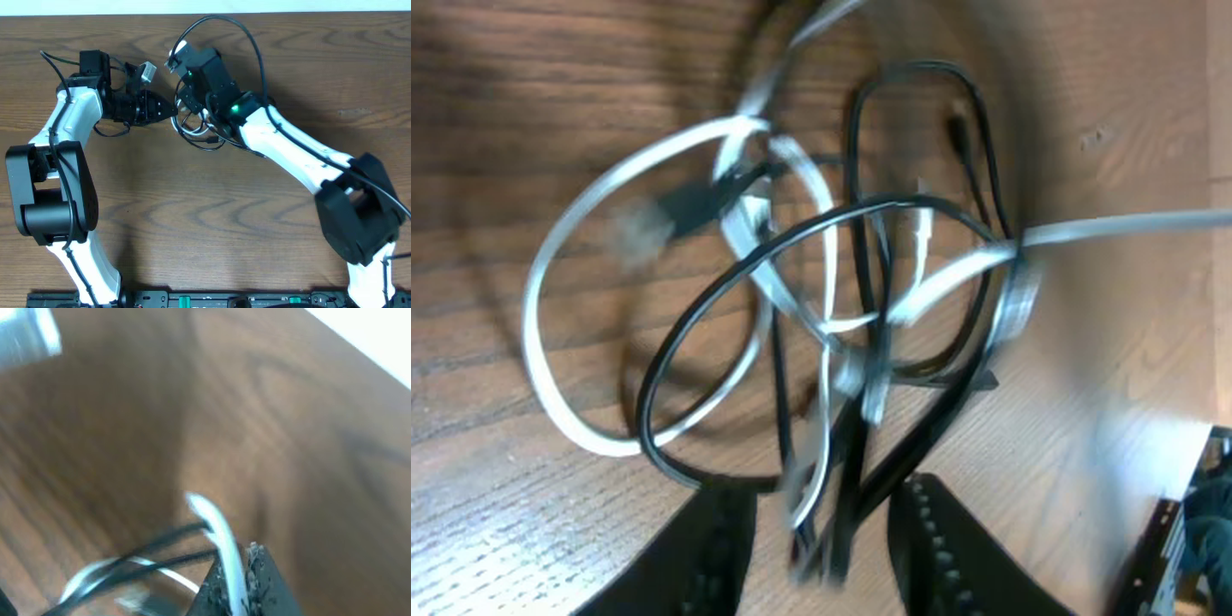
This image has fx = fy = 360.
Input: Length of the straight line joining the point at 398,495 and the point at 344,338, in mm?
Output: 165 millimetres
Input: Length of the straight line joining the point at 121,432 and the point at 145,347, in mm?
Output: 84 millimetres
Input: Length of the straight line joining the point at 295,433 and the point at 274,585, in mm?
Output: 237 millimetres
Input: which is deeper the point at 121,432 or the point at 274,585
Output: the point at 121,432
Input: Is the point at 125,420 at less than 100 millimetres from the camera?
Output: no
